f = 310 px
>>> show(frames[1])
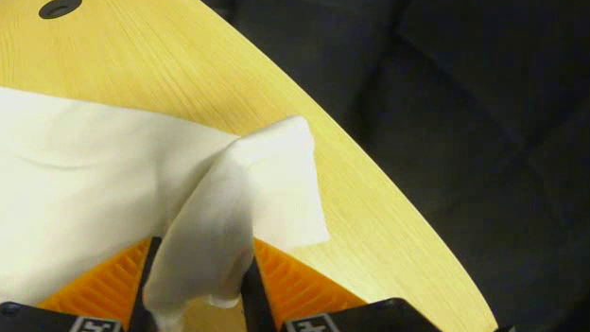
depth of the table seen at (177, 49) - 22 centimeters
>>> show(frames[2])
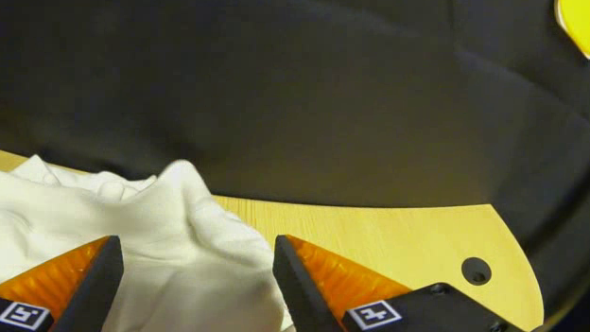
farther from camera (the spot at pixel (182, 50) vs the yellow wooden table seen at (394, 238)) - the yellow wooden table seen at (394, 238)
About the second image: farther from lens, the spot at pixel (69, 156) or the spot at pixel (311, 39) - the spot at pixel (69, 156)
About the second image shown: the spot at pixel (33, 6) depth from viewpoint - 11 centimeters
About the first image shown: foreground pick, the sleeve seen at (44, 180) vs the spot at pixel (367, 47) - the sleeve seen at (44, 180)
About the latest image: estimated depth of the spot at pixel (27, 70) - 16 centimeters
